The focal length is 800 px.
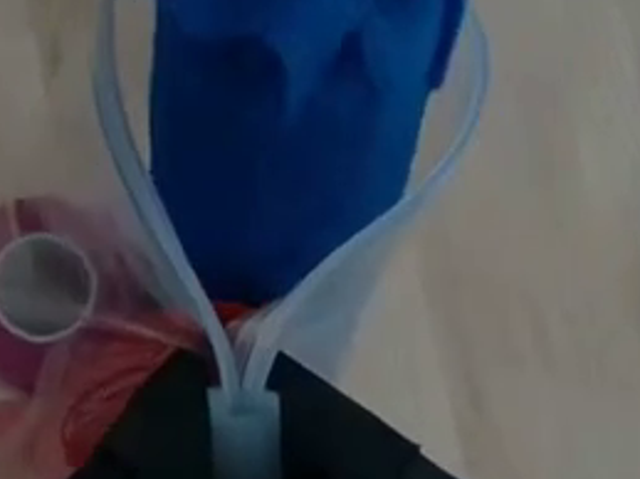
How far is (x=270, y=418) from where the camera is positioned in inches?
3.39

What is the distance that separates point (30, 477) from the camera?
0.25 m

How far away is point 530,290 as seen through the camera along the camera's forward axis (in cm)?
34.0

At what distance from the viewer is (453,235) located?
0.33 metres

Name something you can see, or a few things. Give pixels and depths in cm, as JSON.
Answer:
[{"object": "blue bandage", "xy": [305, 67], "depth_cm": 10.1}]

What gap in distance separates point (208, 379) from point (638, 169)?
1.045 ft

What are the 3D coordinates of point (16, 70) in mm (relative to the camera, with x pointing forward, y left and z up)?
(267, 106, 60)

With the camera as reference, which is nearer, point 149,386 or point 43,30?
point 149,386

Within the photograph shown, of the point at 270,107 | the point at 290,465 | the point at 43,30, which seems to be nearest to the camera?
the point at 290,465

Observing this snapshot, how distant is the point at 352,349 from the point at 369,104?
0.20 m

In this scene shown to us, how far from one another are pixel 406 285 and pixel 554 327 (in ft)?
0.21

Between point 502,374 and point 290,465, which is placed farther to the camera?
point 502,374

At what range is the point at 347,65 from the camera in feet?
0.35

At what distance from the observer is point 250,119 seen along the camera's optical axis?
0.346 ft

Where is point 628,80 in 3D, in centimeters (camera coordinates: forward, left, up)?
(38.1, -13.0, 6.9)

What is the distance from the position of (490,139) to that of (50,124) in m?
0.18

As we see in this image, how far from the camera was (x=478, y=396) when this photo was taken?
32.1 centimetres

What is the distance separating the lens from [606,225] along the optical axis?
1.185 ft
